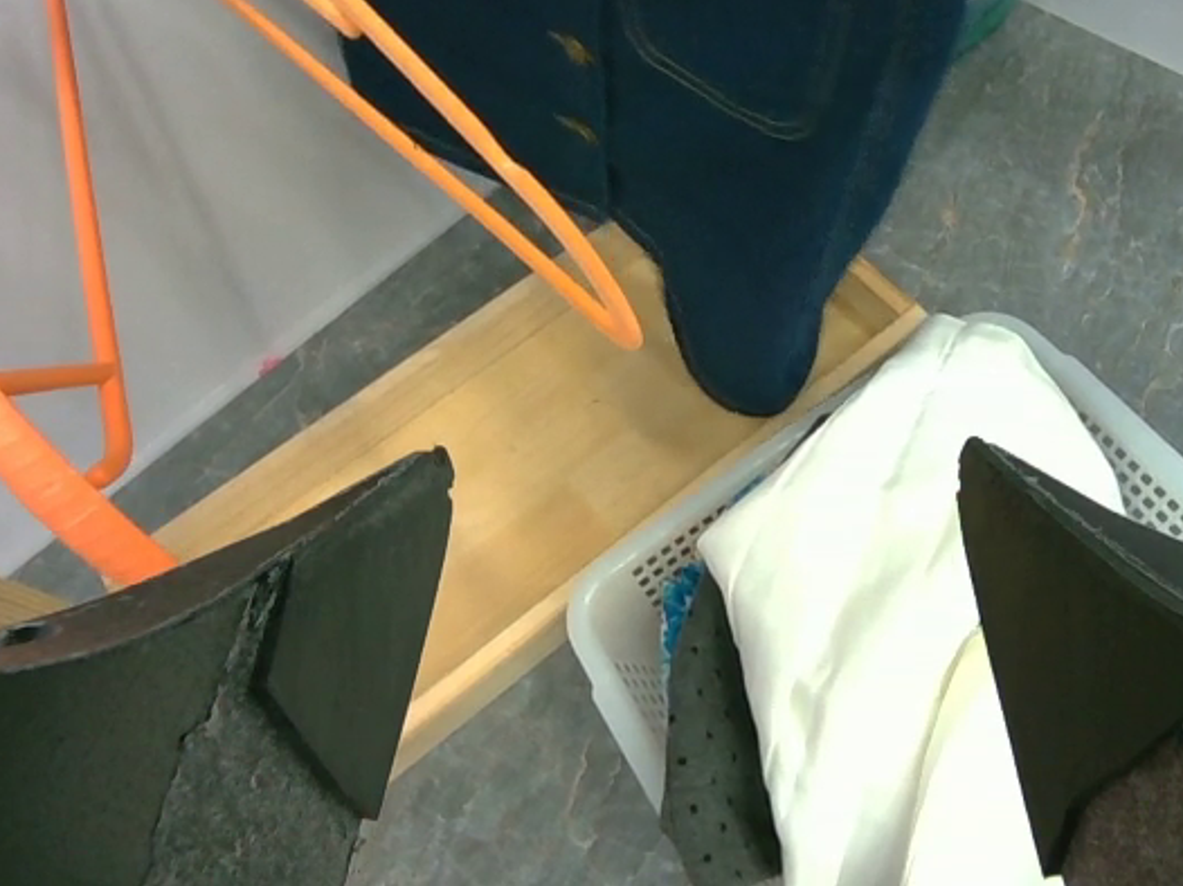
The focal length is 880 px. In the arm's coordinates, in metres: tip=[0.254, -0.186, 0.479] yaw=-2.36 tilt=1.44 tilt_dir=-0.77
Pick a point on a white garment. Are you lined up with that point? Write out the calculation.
White garment: pixel (842, 574)
Spot straight below the gripper: (792, 748)
Error right in the picture ≈ 0.029 m
Error up in the picture ≈ 0.078 m
Picture right, in the arm's axes = (cos(yaw), sin(yaw)) = (cos(-2.36), sin(-2.36)) = (-0.710, -0.704)
Picture up, in the arm's axes = (-sin(yaw), cos(yaw)) = (0.704, -0.710)
Move = error right × picture right + error up × picture up = 0.029 × (-0.710, -0.704) + 0.078 × (0.704, -0.710) = (0.034, -0.076) m
New position = tip + move = (0.254, -0.186) + (0.034, -0.076) = (0.288, -0.262) m
Length of the move = √(0.034² + (-0.076)²) = 0.083 m
Lined up (within 0.02 m)? 0.083 ≥ 0.02, so no
